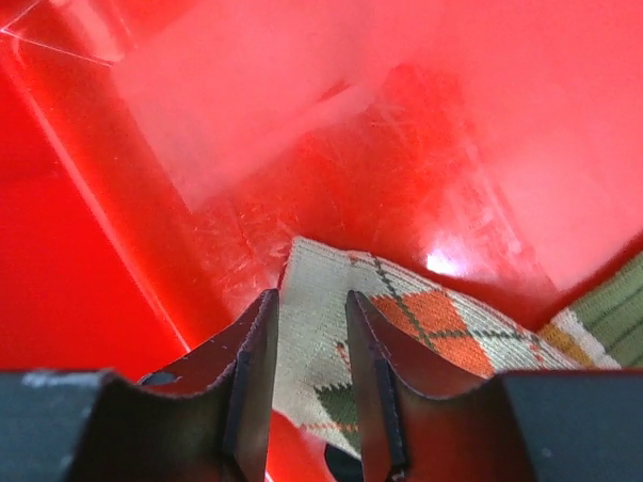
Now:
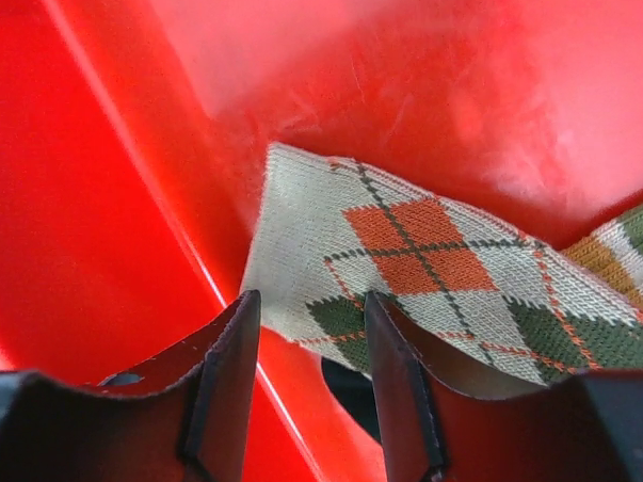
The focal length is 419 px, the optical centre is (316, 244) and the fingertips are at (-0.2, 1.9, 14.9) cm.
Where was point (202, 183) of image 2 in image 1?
[204, 303]
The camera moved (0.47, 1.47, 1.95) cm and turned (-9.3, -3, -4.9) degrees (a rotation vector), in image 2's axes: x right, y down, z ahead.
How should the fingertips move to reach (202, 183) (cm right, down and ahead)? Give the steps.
Match in image 1: (204, 303)
Lens distortion: small
Without the rotation = (204, 303) rotated by (9.3, 3, 4.9) degrees = (226, 226)
Parallax in y = 226 − 183 = 43 px
Pixels from centre = 226 − 244 = -18 px
Depth = (focal length × move down − pixels from centre × move ahead) ÷ parallax = (419 × 1.47 − (-18) × 1.95) ÷ 43 = (615.93 − (-35.1)) ÷ 43 = 651.03 ÷ 43 = 15.1 cm
Right of the camera = (x − centre x) × depth ÷ focal length = (202 − 316) × 15.1 ÷ 419 = -4.1 cm
Down from the camera = (y − centre y) × depth ÷ focal length = (183 − 244) × 15.1 ÷ 419 = -2.2 cm
From the fingertips = (right, down, depth) − fingertips = (-4.1, -2.2, 15.1) − (-0.2, 1.9, 14.9) = (-3.9, -4.1, 0.2) cm
Is that point where the fingertips would close? no
